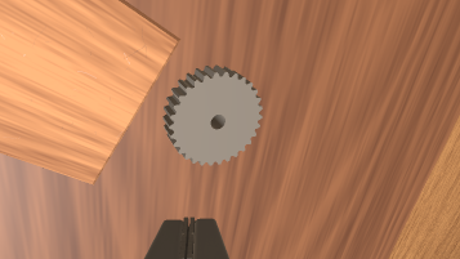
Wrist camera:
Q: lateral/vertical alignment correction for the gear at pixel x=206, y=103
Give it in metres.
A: right by 0.006 metres / up by 0.037 metres
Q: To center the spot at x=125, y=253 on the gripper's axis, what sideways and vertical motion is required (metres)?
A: left by 0.039 metres / down by 0.049 metres
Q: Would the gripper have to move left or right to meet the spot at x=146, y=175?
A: left
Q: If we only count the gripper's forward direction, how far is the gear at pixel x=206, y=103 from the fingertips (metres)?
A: 0.044 metres
